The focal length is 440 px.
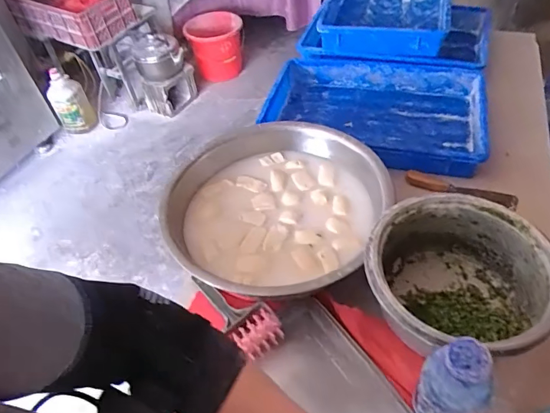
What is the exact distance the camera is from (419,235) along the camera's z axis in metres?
0.751

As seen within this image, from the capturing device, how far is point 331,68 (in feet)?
3.668

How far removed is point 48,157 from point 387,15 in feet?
6.363

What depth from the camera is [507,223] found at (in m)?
0.659

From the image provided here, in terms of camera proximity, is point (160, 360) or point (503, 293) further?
point (503, 293)

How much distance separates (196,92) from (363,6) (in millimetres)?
1560

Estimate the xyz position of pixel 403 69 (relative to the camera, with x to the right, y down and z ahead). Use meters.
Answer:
(0.318, -0.337, 1.090)

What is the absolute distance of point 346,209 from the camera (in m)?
0.784

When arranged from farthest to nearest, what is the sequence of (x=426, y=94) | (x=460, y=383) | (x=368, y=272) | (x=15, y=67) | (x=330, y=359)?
(x=15, y=67)
(x=426, y=94)
(x=330, y=359)
(x=368, y=272)
(x=460, y=383)

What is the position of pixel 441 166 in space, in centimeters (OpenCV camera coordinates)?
(33.5, -8.1, 88.6)

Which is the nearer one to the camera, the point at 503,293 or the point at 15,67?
the point at 503,293

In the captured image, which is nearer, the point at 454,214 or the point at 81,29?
the point at 454,214

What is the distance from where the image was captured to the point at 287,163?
2.852 ft

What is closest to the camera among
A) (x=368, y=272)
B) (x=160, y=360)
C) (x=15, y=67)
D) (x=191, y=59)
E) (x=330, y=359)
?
(x=160, y=360)

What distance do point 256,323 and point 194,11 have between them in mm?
2493

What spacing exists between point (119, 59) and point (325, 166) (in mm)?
2200

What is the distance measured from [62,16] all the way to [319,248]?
2.133 meters

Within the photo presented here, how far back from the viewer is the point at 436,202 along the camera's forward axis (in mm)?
696

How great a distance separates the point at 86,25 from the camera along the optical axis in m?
2.172

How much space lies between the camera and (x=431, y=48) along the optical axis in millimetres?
1078

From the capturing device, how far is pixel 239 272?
0.702m

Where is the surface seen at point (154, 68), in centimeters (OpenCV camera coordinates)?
(-67.1, -76.5, 245.0)

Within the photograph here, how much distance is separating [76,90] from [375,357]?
222.8 centimetres
